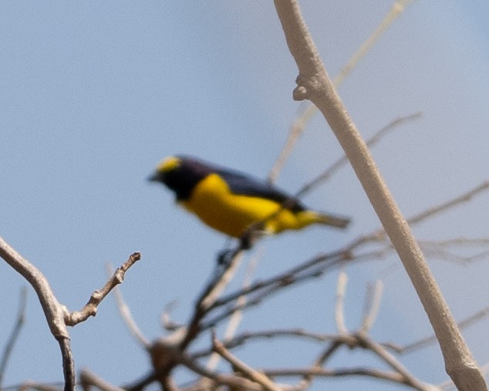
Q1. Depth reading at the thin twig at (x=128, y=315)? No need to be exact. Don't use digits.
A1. Fifty-seven centimetres.

